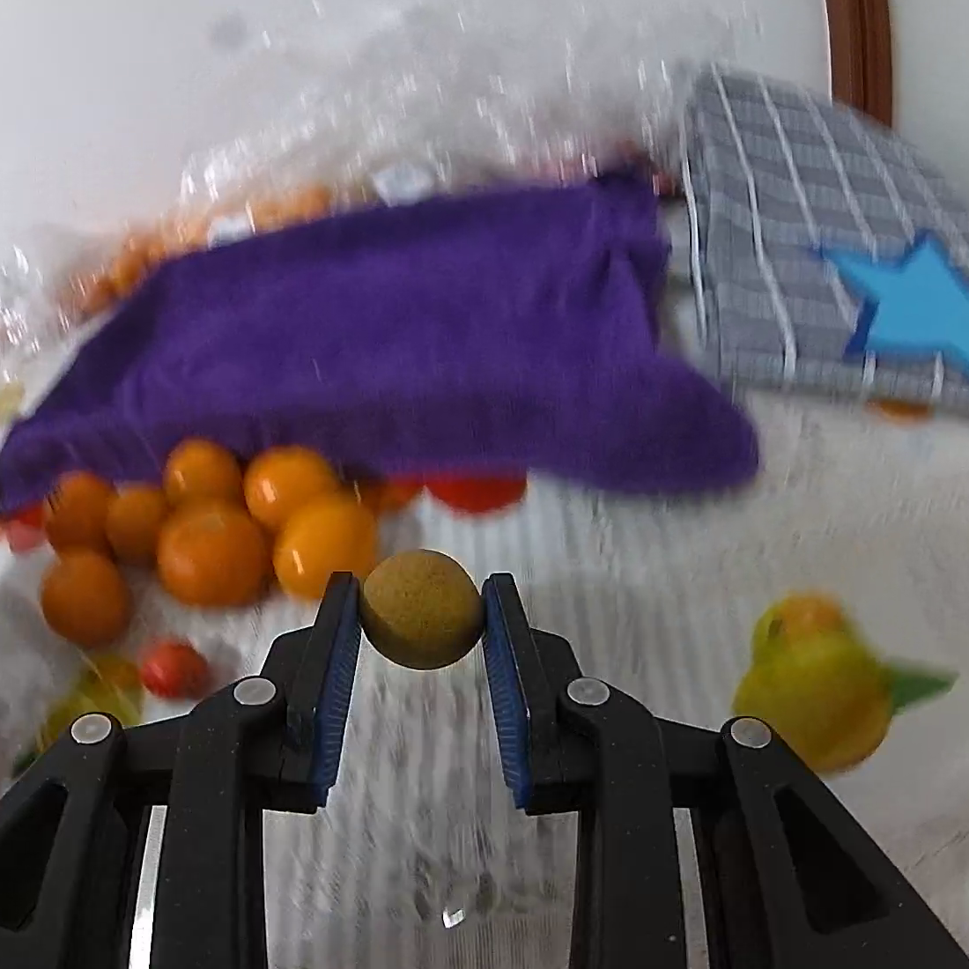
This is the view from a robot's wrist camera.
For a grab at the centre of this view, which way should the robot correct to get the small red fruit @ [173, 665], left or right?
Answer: Left.
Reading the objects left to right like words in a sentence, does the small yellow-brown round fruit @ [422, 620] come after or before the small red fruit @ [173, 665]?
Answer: After.
